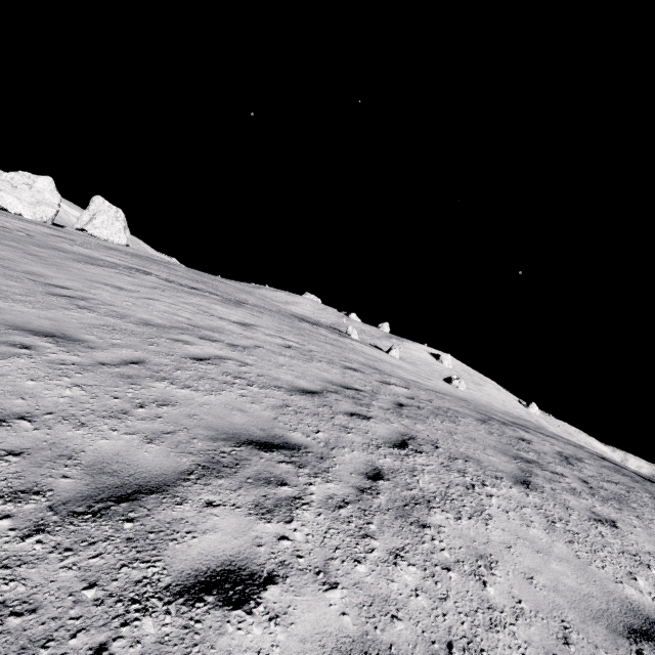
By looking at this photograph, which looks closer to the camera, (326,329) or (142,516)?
(142,516)

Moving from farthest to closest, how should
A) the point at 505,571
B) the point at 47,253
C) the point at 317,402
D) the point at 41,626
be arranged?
1. the point at 47,253
2. the point at 317,402
3. the point at 505,571
4. the point at 41,626

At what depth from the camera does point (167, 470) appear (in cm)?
313

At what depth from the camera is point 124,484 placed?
9.18 ft

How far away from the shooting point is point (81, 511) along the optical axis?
2428 mm

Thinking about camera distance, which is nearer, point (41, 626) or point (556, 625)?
point (41, 626)

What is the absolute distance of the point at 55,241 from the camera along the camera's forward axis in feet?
55.0

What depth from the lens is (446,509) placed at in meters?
3.96

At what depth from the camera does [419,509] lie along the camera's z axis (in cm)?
378

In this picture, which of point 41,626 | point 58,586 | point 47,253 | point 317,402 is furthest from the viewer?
point 47,253

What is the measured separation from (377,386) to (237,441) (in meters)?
5.96

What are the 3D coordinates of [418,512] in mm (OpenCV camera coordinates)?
(1028, 2097, 3717)

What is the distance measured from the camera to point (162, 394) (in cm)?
458

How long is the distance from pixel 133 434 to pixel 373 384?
6877 millimetres

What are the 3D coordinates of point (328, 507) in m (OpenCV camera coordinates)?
(0.01, 1.82, 3.32)

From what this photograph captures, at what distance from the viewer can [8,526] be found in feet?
7.08

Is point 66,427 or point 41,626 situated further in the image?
point 66,427

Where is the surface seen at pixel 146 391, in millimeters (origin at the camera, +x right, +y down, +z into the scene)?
(-2495, 883, 4523)

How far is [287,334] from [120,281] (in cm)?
614

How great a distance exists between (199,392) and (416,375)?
13.4 meters

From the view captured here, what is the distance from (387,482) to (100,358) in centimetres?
458

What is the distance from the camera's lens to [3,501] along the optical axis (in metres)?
2.31

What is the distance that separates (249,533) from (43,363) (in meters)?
3.71
